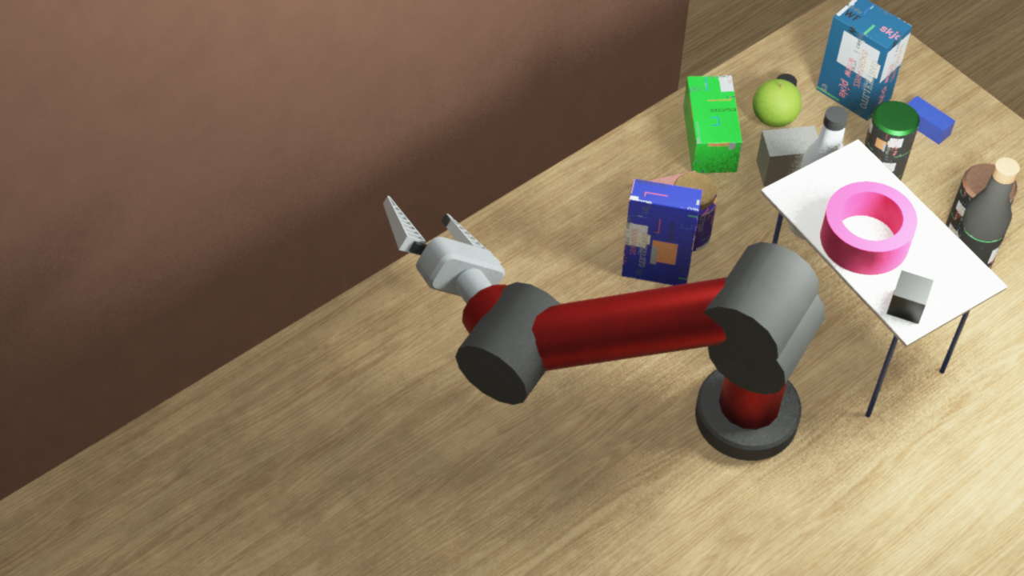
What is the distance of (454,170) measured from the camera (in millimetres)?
2776

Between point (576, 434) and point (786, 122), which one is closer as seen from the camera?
point (576, 434)

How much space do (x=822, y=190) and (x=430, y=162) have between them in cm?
92.4

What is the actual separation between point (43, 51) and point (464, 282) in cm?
61.8

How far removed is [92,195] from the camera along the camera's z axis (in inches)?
87.19

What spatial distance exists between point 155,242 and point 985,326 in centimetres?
123.1

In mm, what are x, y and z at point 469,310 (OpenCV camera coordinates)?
(-53, 28, 1905)

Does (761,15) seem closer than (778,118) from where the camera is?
No

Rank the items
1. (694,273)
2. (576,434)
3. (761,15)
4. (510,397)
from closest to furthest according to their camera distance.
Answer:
(510,397), (576,434), (694,273), (761,15)

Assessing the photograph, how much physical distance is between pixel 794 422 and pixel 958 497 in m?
0.224

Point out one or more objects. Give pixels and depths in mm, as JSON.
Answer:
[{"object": "block", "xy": [932, 121], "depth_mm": 2281}]

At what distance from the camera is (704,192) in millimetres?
2100

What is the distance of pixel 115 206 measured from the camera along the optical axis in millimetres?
2262

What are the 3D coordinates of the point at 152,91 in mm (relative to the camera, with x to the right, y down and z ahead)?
(-503, -275, 2154)

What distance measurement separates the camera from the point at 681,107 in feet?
7.670

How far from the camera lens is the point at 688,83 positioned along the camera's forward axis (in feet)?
7.465

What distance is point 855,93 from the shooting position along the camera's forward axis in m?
2.302

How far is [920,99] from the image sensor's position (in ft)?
7.568
